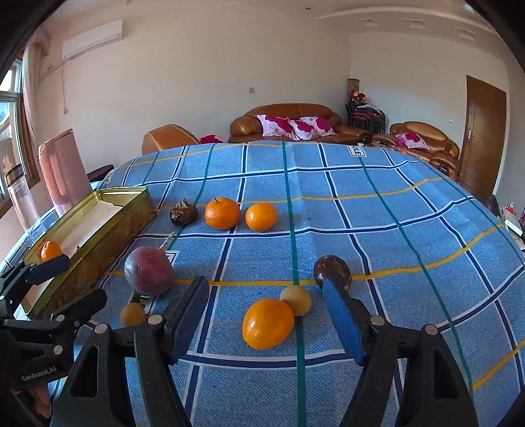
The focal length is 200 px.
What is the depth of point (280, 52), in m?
2.274
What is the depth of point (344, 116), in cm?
349.0
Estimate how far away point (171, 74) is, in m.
1.728
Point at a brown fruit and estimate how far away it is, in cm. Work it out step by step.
Position in the image: (183, 213)
Edges: (173, 224), (193, 204)
Span in pixels = sqrt((193 - 173)**2 + (224 - 204)**2) = 28 px
Real span ~ 4.1 cm
Distance = focal length * real span / span in pixels = 200 * 4.1 / 28 = 29.3 cm
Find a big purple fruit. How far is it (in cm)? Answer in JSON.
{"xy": [149, 271], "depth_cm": 15.6}
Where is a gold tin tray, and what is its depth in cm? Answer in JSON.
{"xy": [108, 227], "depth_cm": 21.0}
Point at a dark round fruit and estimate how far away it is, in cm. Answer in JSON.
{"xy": [332, 270], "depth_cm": 16.2}
